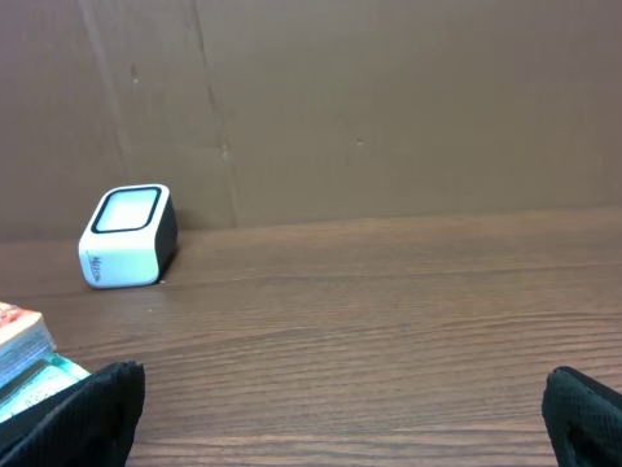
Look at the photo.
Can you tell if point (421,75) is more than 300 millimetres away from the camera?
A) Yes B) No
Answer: A
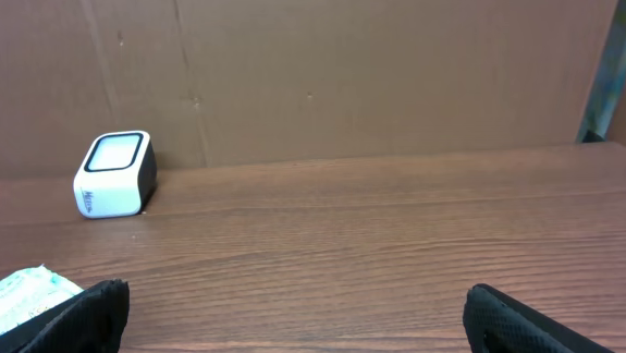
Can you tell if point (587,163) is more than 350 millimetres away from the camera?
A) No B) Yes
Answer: B
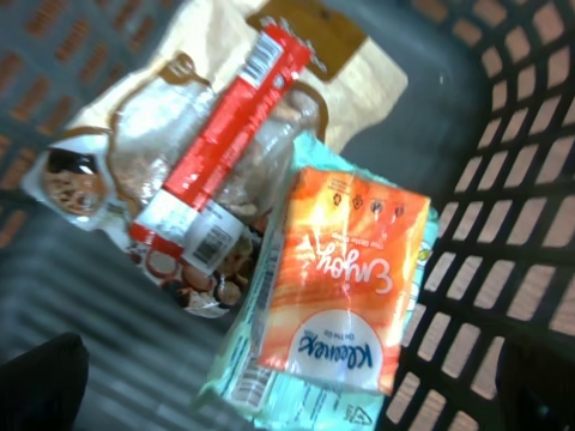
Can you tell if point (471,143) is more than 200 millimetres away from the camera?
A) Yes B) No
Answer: A
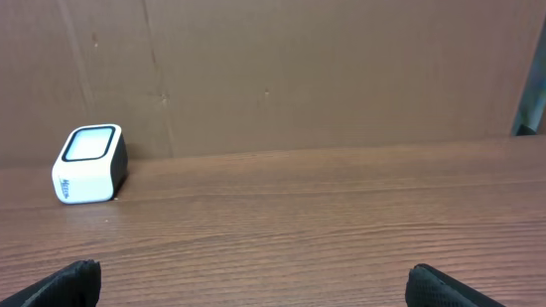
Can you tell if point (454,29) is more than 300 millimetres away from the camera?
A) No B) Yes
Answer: B
